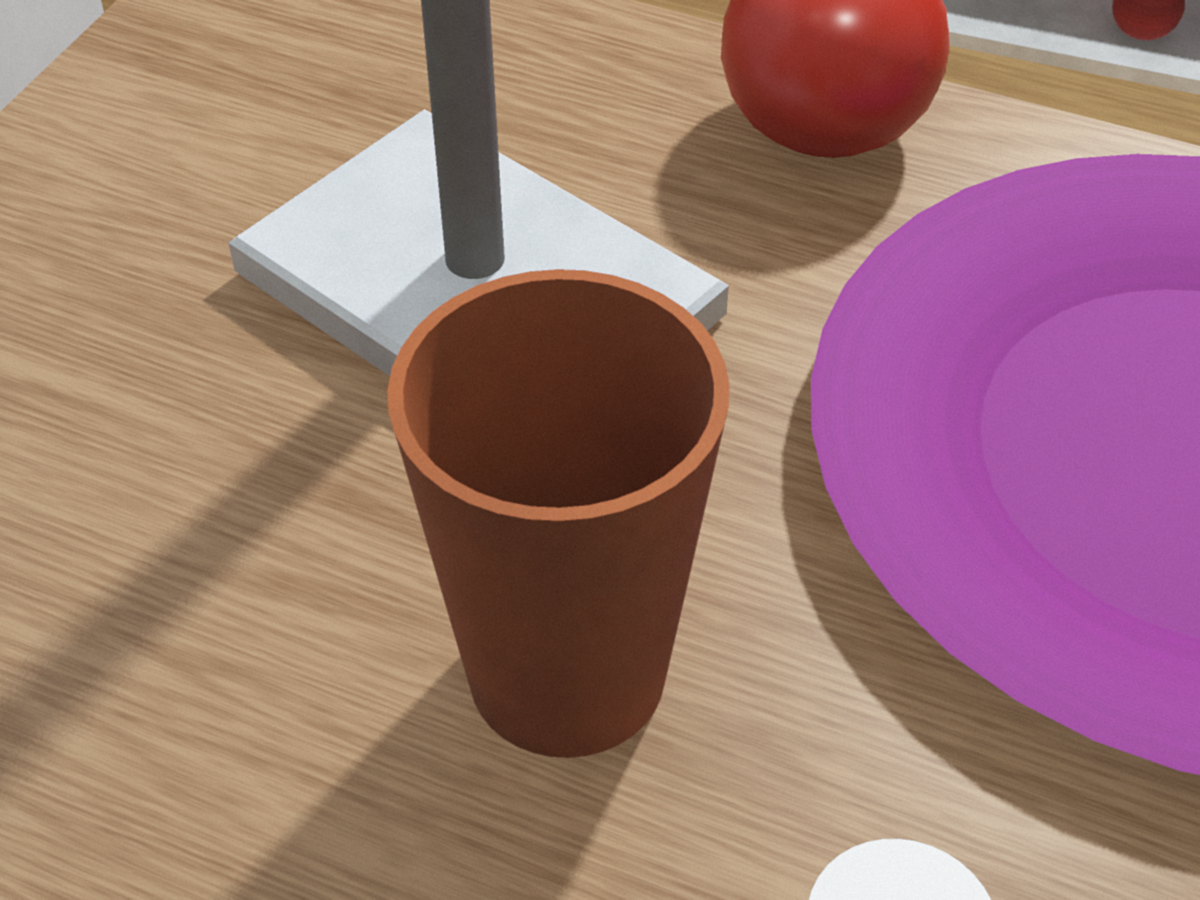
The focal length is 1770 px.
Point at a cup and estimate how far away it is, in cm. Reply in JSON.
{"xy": [561, 435], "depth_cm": 39.4}
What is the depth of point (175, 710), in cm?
41.3
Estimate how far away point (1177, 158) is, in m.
0.518
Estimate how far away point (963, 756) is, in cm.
40.4
